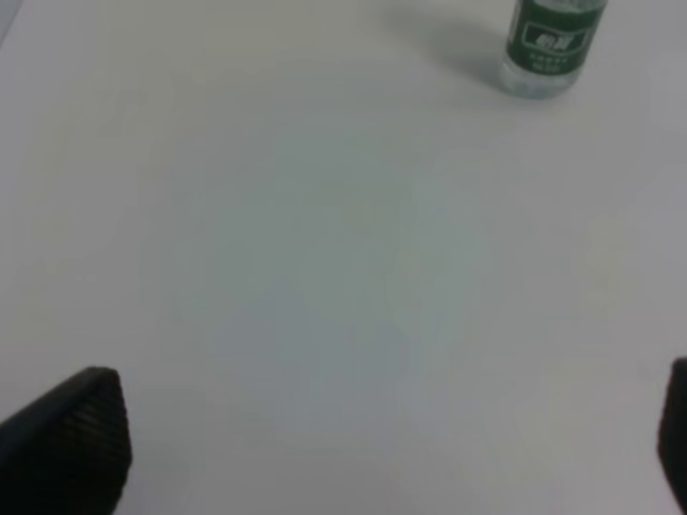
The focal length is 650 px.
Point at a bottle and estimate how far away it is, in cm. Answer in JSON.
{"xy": [547, 44], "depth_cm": 41.7}
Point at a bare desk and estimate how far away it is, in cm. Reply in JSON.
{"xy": [269, 215], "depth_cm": 41.5}
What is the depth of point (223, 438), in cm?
32.3
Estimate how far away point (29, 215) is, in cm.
40.8
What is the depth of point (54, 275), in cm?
38.1
